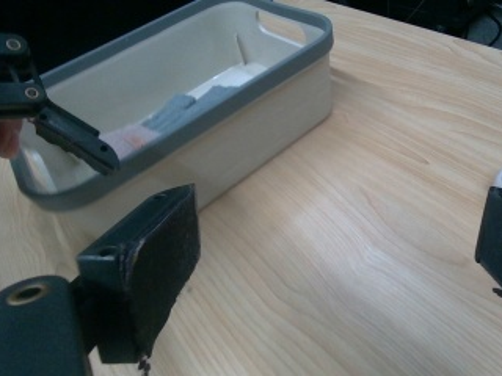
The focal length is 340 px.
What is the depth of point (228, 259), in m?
0.260
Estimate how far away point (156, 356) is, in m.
0.222
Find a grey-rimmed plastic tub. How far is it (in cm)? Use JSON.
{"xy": [236, 54], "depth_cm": 42.6}
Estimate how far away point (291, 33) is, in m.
0.375
